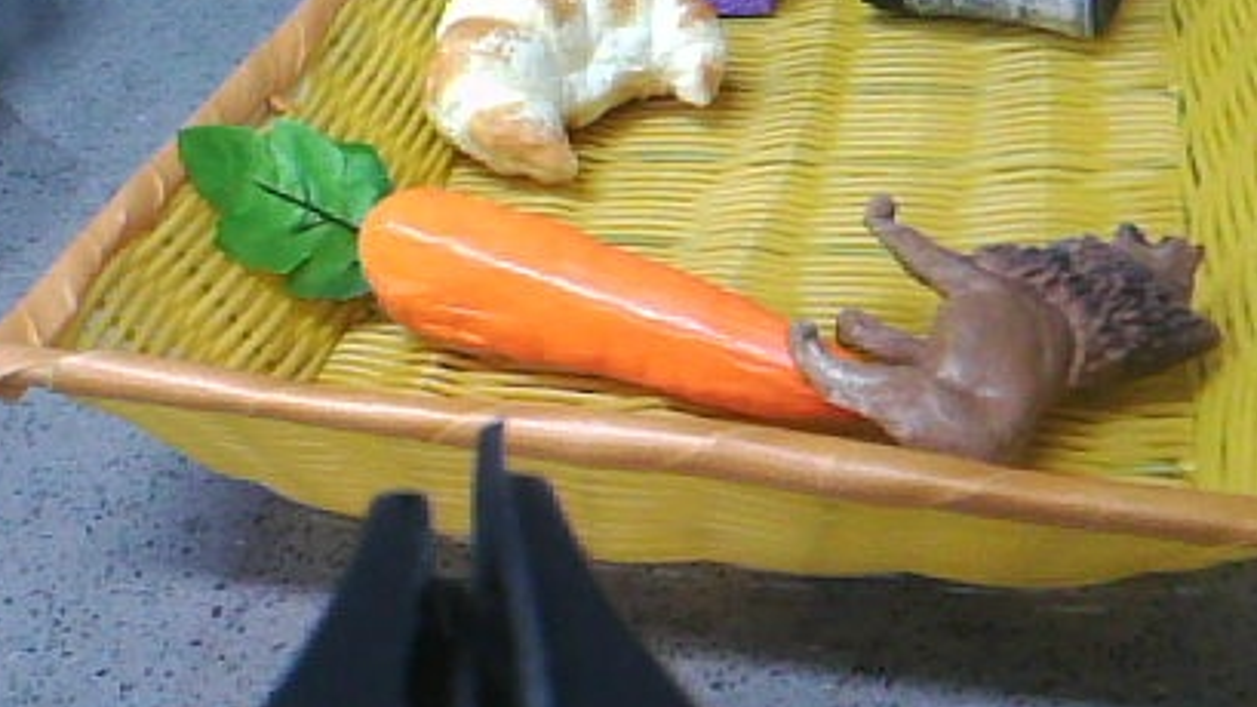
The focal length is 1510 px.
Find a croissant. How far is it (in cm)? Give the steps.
Pixel: (551, 41)
Edge pixels: (432, 65), (721, 75)
Size in the image = √((721 − 432)² + (75 − 65)²) = 289 px
True size ≈ 9.2 cm
Distance = focal length × true size ÷ size in the image = 1510 × 9.2 ÷ 289 = 48.1 cm
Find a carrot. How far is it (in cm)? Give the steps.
Pixel: (502, 284)
Edge pixels: (358, 241), (796, 366)
Size in the image = √((796 − 358)² + (366 − 241)²) = 455 px
True size ≈ 11.4 cm
Distance = focal length × true size ÷ size in the image = 1510 × 11.4 ÷ 455 = 37.8 cm
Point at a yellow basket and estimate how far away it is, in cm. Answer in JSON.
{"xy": [1249, 115], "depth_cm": 40.2}
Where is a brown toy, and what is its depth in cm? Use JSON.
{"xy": [1043, 324], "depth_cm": 33.4}
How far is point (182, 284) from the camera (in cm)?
37.8
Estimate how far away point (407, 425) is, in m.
0.292
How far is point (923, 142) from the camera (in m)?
0.463
